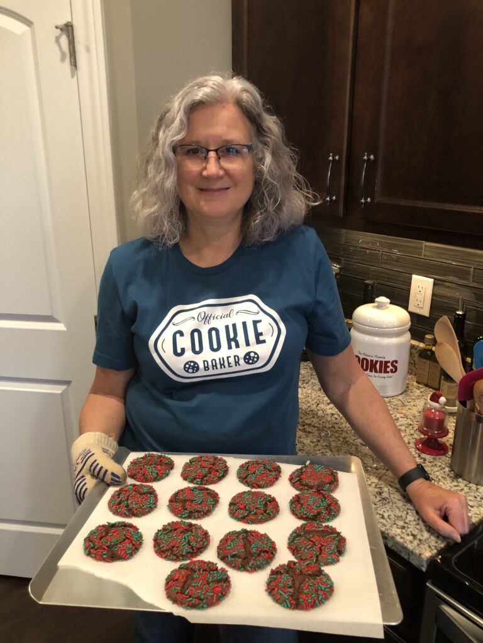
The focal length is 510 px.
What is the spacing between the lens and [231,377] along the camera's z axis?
3.54 feet

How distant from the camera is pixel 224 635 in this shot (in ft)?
3.40

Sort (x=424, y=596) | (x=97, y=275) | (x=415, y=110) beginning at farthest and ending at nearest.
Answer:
(x=97, y=275) > (x=415, y=110) > (x=424, y=596)

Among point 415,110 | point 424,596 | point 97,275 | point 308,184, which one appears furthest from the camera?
point 97,275

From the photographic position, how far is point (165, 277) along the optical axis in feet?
3.68

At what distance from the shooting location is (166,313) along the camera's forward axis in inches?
43.1

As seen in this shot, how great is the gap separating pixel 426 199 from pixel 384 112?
0.81 feet

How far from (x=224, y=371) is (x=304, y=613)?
47 centimetres

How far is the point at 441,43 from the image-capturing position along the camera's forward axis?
1124mm

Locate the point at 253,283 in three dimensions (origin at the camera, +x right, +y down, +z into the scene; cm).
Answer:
(3, -8, 111)

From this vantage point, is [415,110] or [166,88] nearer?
[415,110]

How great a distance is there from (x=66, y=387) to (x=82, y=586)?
1.11m

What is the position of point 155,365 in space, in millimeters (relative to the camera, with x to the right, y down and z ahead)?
(-185, 93, 1094)

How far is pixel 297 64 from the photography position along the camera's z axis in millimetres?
1474

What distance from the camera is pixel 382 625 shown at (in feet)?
2.45

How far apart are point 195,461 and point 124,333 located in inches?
12.7

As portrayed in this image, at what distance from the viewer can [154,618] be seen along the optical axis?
1105 mm

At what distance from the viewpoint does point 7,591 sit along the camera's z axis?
2061mm

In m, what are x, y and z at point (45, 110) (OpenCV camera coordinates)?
(-0.61, -0.65, 1.58)

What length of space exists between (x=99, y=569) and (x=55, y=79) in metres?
1.38

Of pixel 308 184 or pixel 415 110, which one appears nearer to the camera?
pixel 415 110

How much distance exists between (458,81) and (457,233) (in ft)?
1.08
